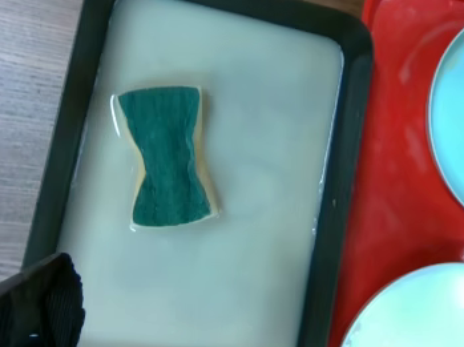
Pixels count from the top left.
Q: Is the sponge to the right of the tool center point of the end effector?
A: No
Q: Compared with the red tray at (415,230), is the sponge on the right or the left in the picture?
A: Left
